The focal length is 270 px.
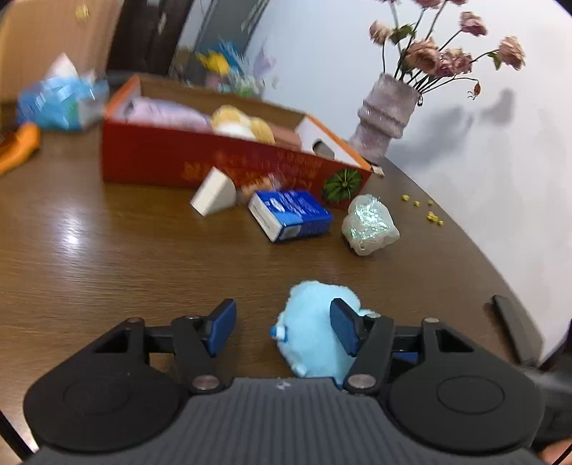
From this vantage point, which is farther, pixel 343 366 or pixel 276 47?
pixel 276 47

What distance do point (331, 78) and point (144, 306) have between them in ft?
4.523

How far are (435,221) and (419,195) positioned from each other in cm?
14.4

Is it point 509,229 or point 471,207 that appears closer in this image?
point 509,229

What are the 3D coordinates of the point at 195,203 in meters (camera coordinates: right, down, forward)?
(-0.088, -0.035, 0.249)

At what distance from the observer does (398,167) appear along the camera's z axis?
2.648ft

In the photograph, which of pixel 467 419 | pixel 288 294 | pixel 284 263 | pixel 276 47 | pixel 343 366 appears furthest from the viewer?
pixel 276 47

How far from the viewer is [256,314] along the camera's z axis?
0.622ft

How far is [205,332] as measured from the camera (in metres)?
0.092

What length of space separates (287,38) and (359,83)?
3.453 ft

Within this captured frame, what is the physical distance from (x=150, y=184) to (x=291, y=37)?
1927 millimetres

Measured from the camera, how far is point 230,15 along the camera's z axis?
2044mm

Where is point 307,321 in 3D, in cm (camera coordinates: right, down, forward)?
(1.3, 4.7, 14.6)

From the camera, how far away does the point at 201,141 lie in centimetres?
23.1

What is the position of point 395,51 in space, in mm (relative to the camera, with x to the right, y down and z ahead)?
(439, -747, 807)

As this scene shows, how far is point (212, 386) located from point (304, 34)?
1.953 m

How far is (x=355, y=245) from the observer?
0.287m

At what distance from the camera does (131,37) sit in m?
2.815

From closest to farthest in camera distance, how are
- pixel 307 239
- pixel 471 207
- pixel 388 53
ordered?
pixel 307 239, pixel 471 207, pixel 388 53

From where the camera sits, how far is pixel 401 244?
37.3 centimetres

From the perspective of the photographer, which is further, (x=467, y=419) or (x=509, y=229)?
(x=509, y=229)

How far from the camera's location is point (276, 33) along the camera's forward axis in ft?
5.807

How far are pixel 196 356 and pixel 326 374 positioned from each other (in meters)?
0.088
